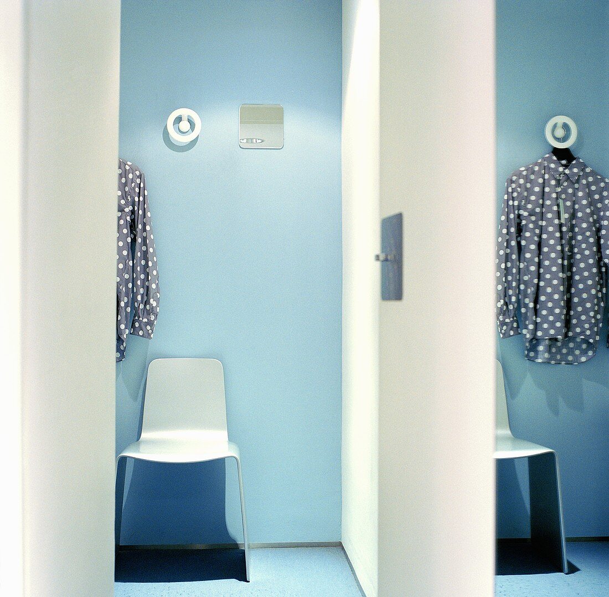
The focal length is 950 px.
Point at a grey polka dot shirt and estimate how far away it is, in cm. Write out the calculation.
Location: (134, 260)
Opposite edges: (123, 357), (131, 163)
Span in the image = √((131 − 123)² + (357 − 163)²) = 194 px
True span ≈ 67.5 cm
Depth = focal length × true span ÷ span in the image = 950 × 67.5 ÷ 194 = 330.5 cm
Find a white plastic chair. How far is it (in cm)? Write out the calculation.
Location: (184, 422)
Opposite edges: (184, 358), (248, 579)
Span in the image = √((248 − 184)² + (579 − 358)²) = 230 px
True span ≈ 81.0 cm
Depth = focal length × true span ÷ span in the image = 950 × 81.0 ÷ 230 = 334.6 cm
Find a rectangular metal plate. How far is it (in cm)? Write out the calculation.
Location: (395, 258)
Opposite edges: (391, 300), (392, 215)
Span in the image = √((392 − 391)² + (300 − 215)²) = 85 px
True span ≈ 18.7 cm
Depth = focal length × true span ÷ span in the image = 950 × 18.7 ÷ 85 = 209.0 cm
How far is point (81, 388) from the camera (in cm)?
224.2
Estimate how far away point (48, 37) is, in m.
2.092
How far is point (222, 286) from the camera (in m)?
3.402
